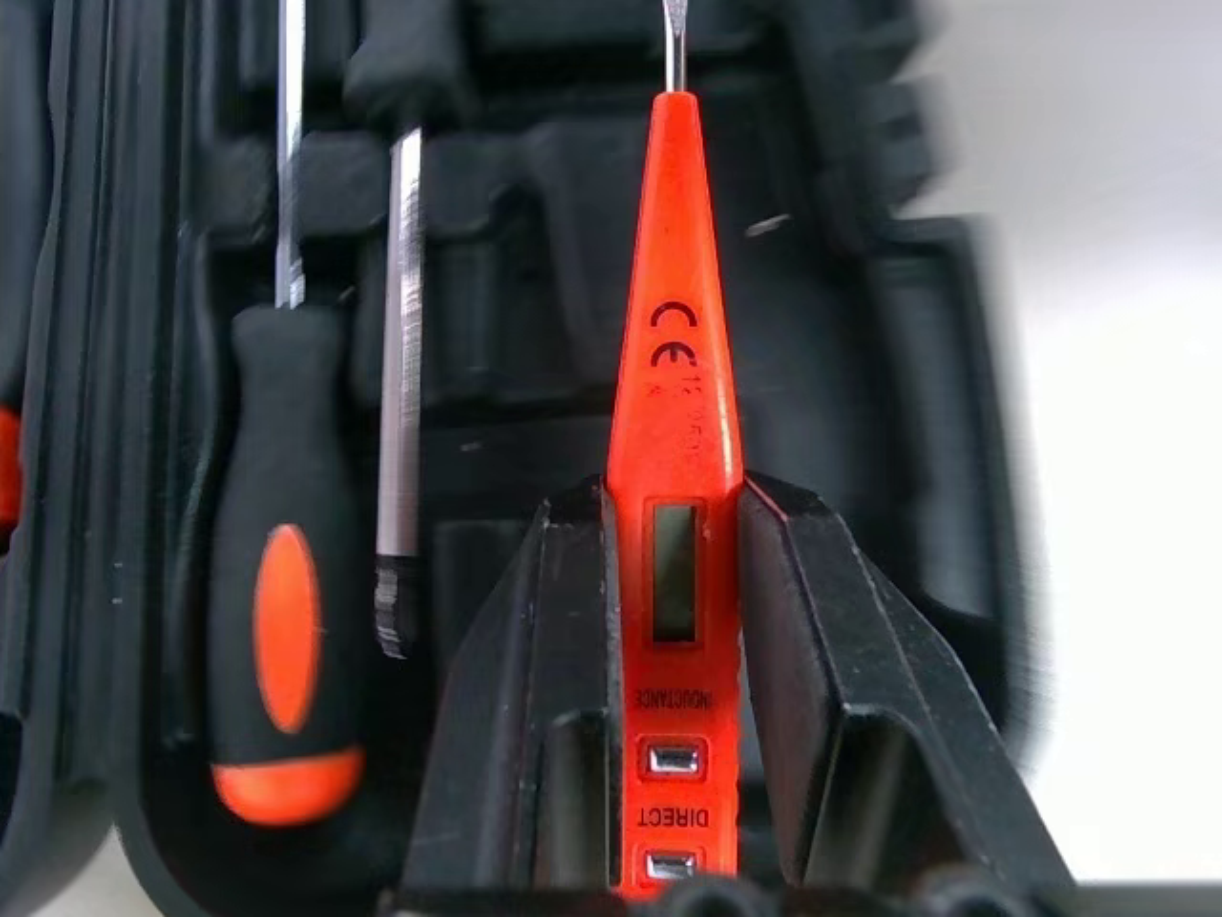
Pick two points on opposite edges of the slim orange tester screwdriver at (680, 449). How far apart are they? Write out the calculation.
Physical size ≈ 1.6 cm
Edges: (610, 449), (741, 449)
Apparent size = 741 - 610 = 131 px
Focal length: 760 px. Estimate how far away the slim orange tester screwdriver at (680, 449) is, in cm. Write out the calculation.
Distance = focal length × physical size / apparent size = 760 × 1.6 / 131 = 9.3 cm
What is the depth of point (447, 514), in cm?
13.3
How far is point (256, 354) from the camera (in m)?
0.126
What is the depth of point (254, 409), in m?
0.124
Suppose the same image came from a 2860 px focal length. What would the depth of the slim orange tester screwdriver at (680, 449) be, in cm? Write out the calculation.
Distance = focal length × physical size / apparent size = 2860 × 1.6 / 131 = 34.9 cm
